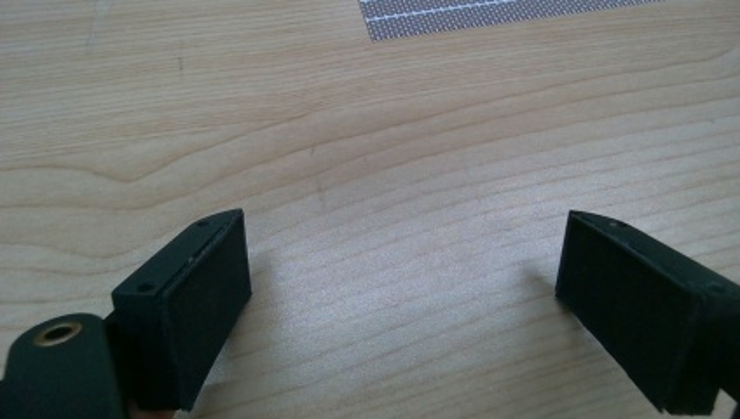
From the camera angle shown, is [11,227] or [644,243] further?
[11,227]

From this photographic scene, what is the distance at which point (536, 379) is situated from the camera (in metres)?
0.091

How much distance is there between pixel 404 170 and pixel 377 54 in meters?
0.052

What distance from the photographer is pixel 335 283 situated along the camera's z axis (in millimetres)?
102

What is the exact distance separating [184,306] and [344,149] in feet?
0.236

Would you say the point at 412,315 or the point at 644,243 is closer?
the point at 644,243

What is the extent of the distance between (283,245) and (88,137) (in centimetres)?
7.9

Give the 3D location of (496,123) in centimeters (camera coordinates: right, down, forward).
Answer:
(4.2, -2.9, 12.7)

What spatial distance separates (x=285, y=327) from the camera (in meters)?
0.096

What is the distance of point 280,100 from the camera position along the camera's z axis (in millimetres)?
132

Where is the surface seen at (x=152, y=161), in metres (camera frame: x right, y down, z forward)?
(-0.069, -0.015, 0.120)

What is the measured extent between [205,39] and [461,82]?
0.328 feet

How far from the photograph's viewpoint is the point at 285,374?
3.59 inches

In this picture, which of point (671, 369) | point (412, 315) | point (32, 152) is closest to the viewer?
point (671, 369)

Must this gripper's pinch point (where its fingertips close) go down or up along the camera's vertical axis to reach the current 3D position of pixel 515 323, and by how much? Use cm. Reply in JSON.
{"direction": "down", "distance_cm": 2.2}

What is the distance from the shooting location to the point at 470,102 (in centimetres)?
13.2

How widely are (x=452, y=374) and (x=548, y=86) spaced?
0.343 ft

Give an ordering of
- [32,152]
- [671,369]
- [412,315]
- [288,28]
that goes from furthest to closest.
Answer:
[288,28]
[32,152]
[412,315]
[671,369]

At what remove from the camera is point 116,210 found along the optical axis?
11.1 centimetres

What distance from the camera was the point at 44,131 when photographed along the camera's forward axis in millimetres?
125

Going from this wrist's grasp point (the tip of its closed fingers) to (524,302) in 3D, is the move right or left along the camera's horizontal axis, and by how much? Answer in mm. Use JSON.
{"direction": "right", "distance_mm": 31}

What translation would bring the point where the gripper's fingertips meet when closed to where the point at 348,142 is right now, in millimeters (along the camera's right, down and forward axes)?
(-17, -29, 10)

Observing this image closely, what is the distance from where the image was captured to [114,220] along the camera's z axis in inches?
4.32

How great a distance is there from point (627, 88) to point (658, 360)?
10.8cm

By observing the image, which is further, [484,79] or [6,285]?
[484,79]

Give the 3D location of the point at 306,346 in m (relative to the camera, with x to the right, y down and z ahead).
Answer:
(-0.016, 0.034, 0.094)

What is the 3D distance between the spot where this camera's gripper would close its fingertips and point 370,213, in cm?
1.2
